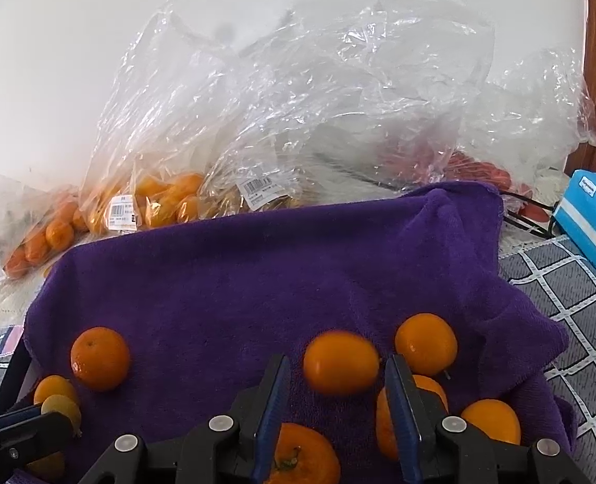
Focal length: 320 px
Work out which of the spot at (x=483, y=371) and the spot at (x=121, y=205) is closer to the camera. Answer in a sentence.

The spot at (x=483, y=371) is closer to the camera.

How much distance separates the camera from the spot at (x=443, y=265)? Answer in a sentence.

I'd say 19.0 cm.

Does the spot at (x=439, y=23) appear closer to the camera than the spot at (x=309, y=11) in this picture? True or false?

True

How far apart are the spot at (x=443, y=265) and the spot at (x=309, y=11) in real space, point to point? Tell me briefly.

Estimated: 30.8 cm.

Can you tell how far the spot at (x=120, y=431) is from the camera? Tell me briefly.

About 14.2 cm.

